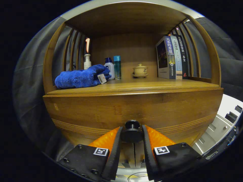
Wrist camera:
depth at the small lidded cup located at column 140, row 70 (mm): 411
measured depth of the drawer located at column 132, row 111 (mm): 154
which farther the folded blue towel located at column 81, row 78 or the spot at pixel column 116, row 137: folded blue towel located at column 81, row 78
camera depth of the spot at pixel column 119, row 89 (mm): 158
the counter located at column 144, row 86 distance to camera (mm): 166
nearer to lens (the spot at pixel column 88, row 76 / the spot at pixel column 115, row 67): spot at pixel column 88, row 76
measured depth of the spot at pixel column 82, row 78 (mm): 208
